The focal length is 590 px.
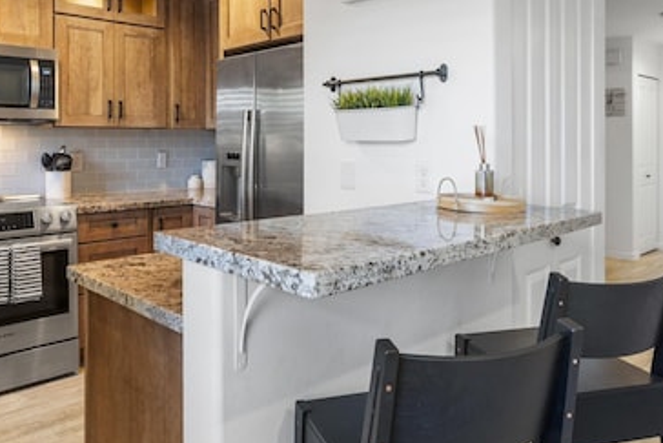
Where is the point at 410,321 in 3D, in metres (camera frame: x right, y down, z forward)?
(0.21, 0.26, 1.66)

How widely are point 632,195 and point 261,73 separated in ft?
16.6

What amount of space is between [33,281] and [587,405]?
271 centimetres

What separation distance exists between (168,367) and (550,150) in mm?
1790

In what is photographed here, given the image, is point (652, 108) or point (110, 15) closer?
point (110, 15)

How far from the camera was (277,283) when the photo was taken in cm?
97

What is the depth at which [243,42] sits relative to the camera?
10.5 ft

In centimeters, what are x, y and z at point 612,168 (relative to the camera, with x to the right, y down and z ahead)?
(304, -61, 666)

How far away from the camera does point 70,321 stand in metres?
3.25

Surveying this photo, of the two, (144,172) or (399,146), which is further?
(144,172)

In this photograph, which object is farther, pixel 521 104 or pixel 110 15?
pixel 110 15

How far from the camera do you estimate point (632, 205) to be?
21.8 ft

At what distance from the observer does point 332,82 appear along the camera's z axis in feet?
8.53

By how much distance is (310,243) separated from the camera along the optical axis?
118 cm

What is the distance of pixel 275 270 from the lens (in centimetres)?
97

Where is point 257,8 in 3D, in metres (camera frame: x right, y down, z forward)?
(-0.41, -1.18, 3.11)

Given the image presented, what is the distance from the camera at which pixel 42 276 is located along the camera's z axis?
310cm

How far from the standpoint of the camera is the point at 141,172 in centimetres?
420

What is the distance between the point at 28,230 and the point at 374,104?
197cm

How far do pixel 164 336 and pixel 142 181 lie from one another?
3005 millimetres

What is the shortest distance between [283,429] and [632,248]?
632 cm

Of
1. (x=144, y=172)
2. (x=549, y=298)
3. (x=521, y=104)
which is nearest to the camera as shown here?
(x=549, y=298)

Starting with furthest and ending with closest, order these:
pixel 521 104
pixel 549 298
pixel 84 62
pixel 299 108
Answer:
pixel 84 62, pixel 299 108, pixel 521 104, pixel 549 298
